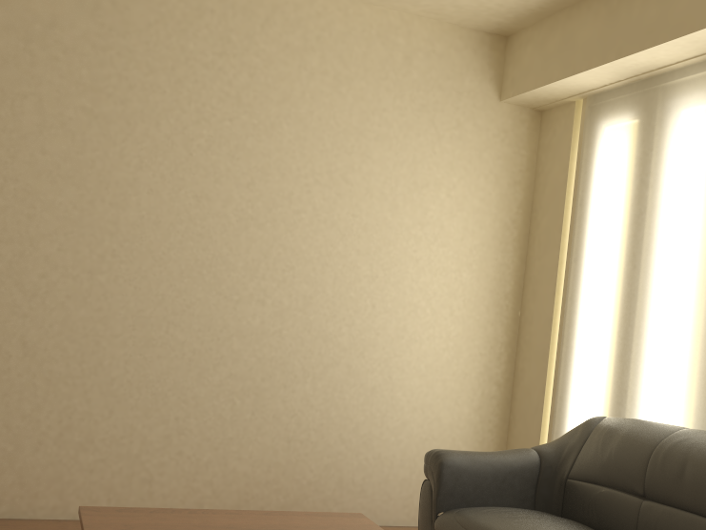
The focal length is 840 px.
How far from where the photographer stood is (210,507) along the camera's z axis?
456 cm

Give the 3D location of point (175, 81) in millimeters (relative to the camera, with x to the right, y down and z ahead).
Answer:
(-948, -980, 4509)

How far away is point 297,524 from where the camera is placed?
2.94 m

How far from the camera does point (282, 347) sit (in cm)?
471

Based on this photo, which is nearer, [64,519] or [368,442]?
[64,519]

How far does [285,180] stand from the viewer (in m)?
4.73

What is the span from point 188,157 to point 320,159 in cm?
75

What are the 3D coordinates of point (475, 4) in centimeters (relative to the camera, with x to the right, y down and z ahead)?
(68, -145, 475)

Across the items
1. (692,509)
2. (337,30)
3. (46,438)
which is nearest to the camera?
(692,509)

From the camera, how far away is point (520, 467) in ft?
13.0

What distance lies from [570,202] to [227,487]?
2.55 metres

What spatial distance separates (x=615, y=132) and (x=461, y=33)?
1.15 meters

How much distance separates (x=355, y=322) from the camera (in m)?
4.88

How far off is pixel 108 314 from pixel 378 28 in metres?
2.24

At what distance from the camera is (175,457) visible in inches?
177

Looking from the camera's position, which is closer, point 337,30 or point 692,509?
point 692,509

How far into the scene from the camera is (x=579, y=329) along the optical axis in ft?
15.3

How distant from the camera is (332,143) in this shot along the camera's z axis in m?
4.83

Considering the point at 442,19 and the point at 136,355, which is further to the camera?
the point at 442,19

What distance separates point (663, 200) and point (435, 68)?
160cm

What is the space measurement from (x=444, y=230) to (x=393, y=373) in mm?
907

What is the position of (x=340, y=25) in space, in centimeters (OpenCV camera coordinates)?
(-7, -137, 485)

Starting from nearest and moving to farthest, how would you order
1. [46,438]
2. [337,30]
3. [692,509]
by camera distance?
[692,509], [46,438], [337,30]
